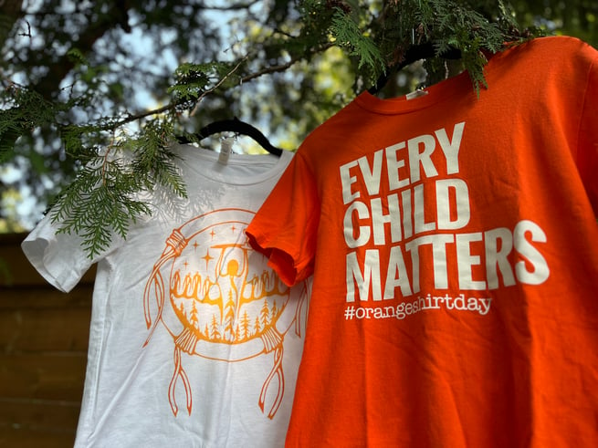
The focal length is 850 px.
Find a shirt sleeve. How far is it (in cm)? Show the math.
Pixel: (289, 224)
Edges: (282, 280), (299, 151)
Span in pixels = √((299 - 282)² + (280 - 151)²) = 130 px
True span ≈ 20.1 cm
Distance = focal length × true span / span in pixels = 850 × 20.1 / 130 = 131.4 cm
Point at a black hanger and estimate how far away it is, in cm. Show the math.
Pixel: (236, 130)
Edges: (177, 137), (283, 150)
Span in pixels = √((283 - 177)² + (150 - 137)²) = 107 px
True span ≈ 18.2 cm
Distance = focal length × true span / span in pixels = 850 × 18.2 / 107 = 144.6 cm
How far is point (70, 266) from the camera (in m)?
1.339
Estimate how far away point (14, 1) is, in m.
1.553
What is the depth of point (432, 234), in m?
1.150
